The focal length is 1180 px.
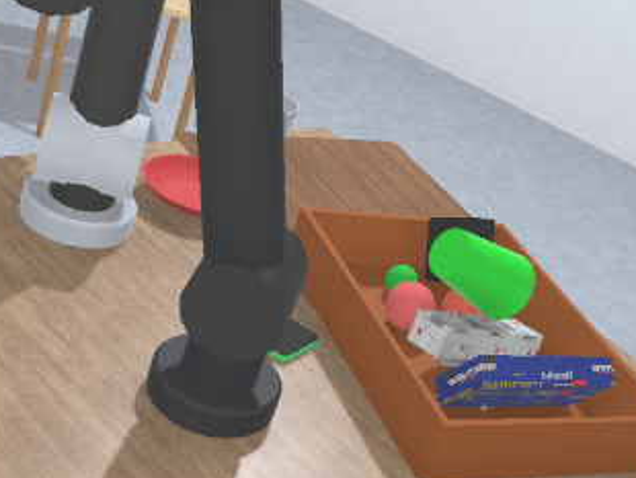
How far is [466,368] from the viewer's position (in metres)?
1.233

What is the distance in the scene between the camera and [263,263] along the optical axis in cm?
106.4

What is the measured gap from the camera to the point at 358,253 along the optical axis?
4.885 ft

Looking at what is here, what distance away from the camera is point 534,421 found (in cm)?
117.4

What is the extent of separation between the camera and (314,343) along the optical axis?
1.305 metres

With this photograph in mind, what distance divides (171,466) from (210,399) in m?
0.077

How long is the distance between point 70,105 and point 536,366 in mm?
576

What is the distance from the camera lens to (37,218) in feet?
4.368

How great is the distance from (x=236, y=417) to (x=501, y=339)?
0.365 metres

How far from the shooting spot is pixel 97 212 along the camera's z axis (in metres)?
1.352

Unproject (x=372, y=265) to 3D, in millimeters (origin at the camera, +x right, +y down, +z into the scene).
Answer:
(70, 34, 1508)

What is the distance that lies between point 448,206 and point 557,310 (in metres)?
0.349

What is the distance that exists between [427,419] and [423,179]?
70.5cm

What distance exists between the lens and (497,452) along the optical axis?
1.174m

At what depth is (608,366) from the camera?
50.81 inches

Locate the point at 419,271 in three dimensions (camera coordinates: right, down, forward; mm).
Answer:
(132, 43, 1532)

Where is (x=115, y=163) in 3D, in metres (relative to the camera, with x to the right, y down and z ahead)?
(-0.219, -0.082, 1.307)
